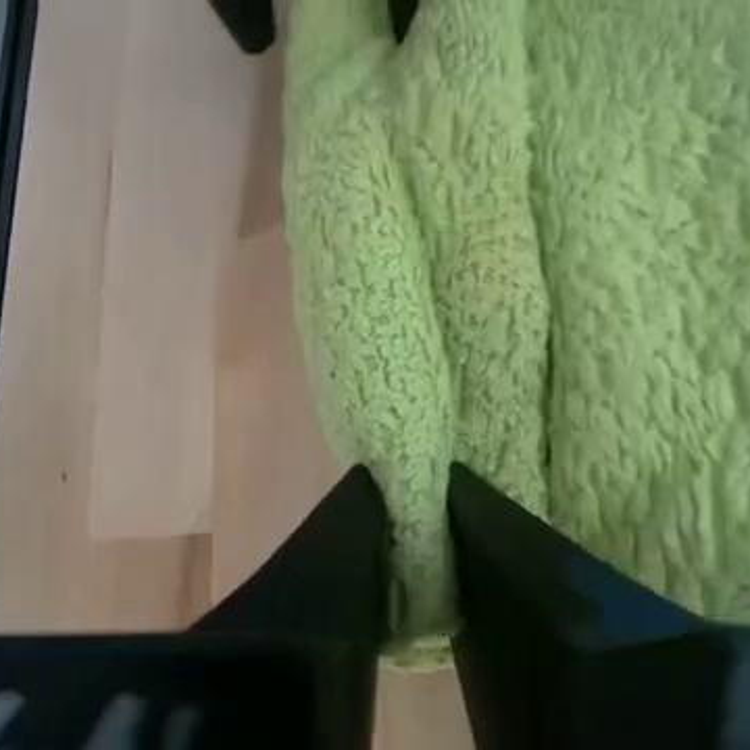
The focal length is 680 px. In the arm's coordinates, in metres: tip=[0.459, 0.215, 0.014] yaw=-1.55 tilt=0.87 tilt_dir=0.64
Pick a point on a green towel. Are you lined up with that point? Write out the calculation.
Green towel: pixel (417, 451)
Where the gripper would land if it went straight down: (446, 502)
Offset right in the picture ≈ 0.007 m, ignoring height (the point only appears left of the landing spot because of the viewpoint)
Offset up in the picture ≈ 0.004 m
Picture right, in the arm's axes = (cos(yaw), sin(yaw)) = (cos(-1.55), sin(-1.55)) = (0.021, -1.000)
Picture up, in the arm's axes = (-sin(yaw), cos(yaw)) = (1.000, 0.021)
Move = offset right × picture right + offset up × picture up = 0.007 × (0.021, -1.000) + 0.004 × (1.000, 0.021) = (0.004, -0.007) m
Goal = tip + move = (0.459, 0.215) + (0.004, -0.007) = (0.463, 0.208) m
Distance to move = √(0.004² + (-0.007)²) = 0.008 m
Lined up (within 0.02 m)? 0.008 < 0.02, so yes
